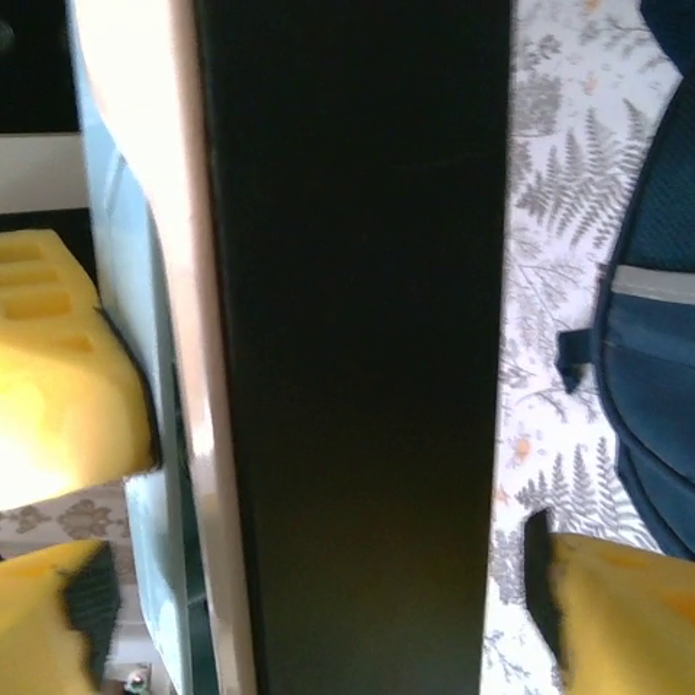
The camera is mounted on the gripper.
**Across and up/down, how far is the black book at [351, 290] from where the TCP is pointing?**
right 0.1 in; up 2.2 in

